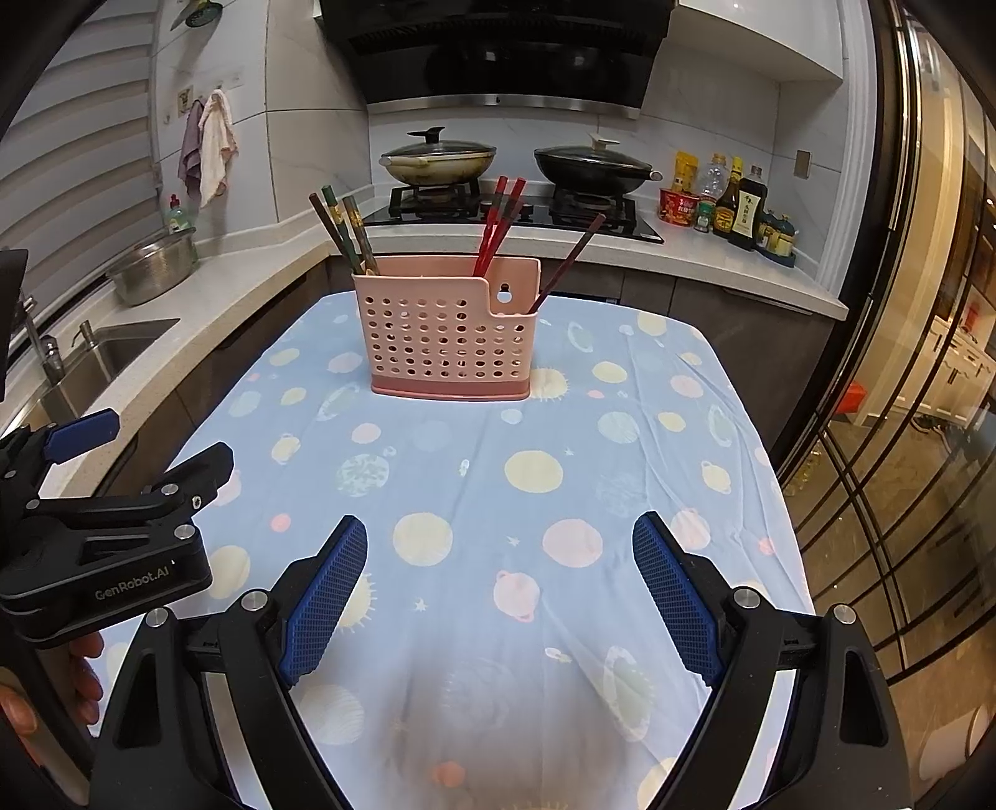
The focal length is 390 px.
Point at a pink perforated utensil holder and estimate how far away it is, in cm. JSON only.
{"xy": [444, 333], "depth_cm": 37.9}
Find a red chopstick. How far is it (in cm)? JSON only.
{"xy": [596, 223], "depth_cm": 31.8}
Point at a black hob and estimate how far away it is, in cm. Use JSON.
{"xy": [451, 204], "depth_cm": 93.5}
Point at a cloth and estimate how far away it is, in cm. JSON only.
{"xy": [503, 662], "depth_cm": 22.8}
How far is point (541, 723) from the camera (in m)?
0.194
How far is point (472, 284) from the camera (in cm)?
34.1
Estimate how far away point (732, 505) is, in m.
0.329
